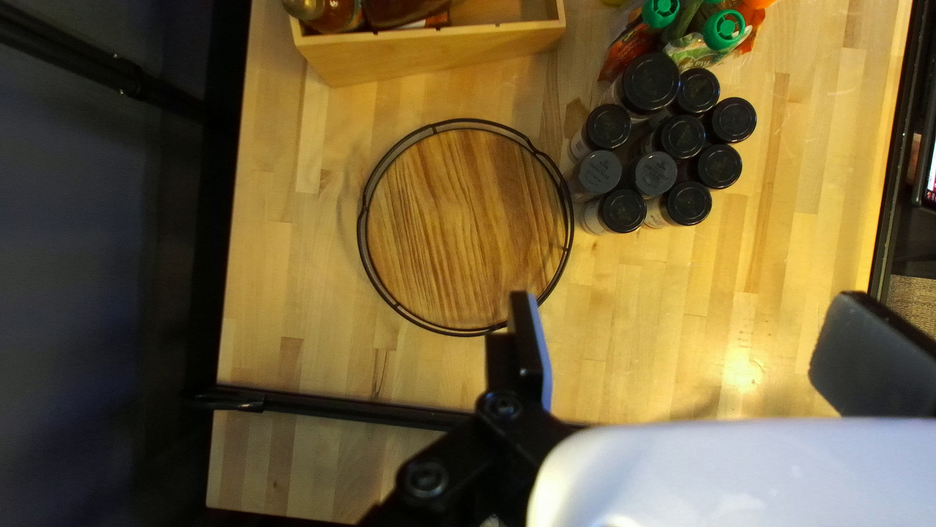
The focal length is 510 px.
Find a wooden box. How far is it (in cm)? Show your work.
Pixel: (498, 30)
Endpoints: (302, 54), (565, 23)
Size in the image = √((565 - 302)² + (54 - 23)²) = 265 px
Physical size ≈ 26.8 cm
Distance = focal length × physical size / size in the image = 510 × 26.8 / 265 = 51.6 cm
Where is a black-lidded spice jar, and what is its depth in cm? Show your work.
Pixel: (602, 134)
Endpoints: (592, 110), (604, 149)
Size in the image = √((604 - 592)² + (149 - 110)²) = 41 px
Physical size ≈ 4.0 cm
Distance = focal length × physical size / size in the image = 510 × 4.0 / 41 = 49.8 cm
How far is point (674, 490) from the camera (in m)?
0.070
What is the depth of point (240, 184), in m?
0.613
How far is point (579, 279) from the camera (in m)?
0.612
